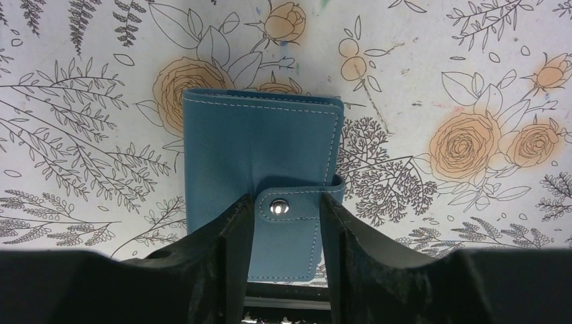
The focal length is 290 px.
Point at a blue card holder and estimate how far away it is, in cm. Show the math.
Pixel: (261, 136)
Endpoints: (185, 184), (343, 184)
Apparent size = 343 - 185 = 158 px
True size ≈ 8.0 cm
Depth = focal length * true size / apparent size = 290 * 8.0 / 158 = 14.7 cm
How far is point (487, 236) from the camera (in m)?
0.19
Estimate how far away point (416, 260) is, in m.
0.07
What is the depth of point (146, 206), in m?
0.17
